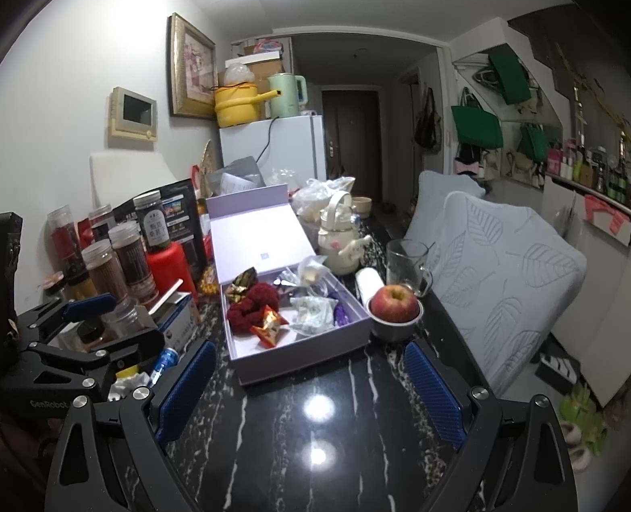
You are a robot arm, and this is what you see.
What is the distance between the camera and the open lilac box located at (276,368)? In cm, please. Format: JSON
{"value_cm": 33.7}

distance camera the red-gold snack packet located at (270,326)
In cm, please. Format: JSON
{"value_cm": 39.4}

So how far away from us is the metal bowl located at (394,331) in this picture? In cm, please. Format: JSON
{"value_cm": 36.3}

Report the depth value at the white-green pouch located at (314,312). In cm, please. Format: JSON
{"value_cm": 41.9}

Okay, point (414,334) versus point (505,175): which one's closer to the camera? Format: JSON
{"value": "point (414,334)"}

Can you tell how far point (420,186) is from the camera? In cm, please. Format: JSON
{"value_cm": 104.1}

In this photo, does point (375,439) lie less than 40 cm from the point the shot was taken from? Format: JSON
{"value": true}

